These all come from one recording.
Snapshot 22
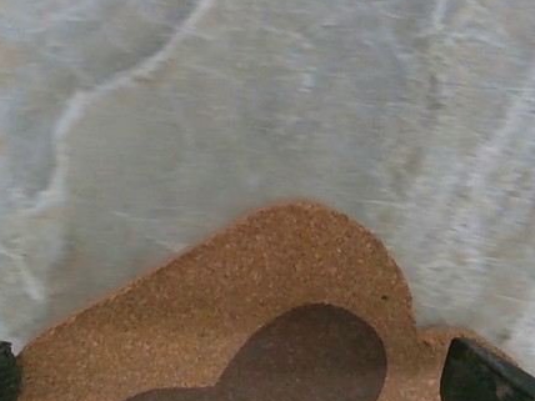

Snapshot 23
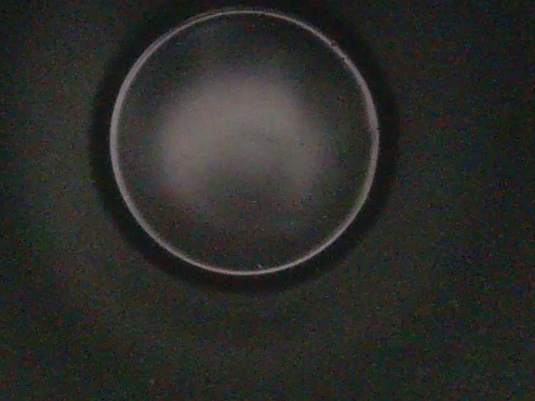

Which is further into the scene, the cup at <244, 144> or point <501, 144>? the cup at <244, 144>
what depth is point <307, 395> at roughly 0.136 m
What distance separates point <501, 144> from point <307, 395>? roughly 0.106 m
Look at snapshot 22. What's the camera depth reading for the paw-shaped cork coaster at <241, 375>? roughly 0.106 m
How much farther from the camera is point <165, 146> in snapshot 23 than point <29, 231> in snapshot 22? 0.111 m
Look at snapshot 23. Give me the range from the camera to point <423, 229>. roughly 0.186 m
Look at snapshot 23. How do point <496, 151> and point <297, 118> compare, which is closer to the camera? point <496, 151>
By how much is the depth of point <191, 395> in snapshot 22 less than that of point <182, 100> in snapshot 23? 0.103 m
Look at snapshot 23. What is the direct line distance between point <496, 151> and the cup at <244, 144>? roughly 0.097 m
